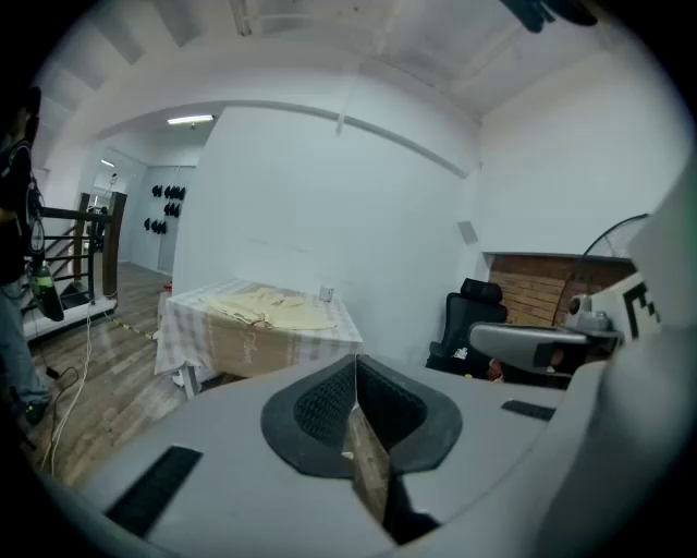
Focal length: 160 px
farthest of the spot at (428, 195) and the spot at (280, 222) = spot at (428, 195)
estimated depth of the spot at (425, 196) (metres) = 1.2
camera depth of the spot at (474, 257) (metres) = 1.3
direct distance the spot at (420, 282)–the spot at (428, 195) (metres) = 0.7
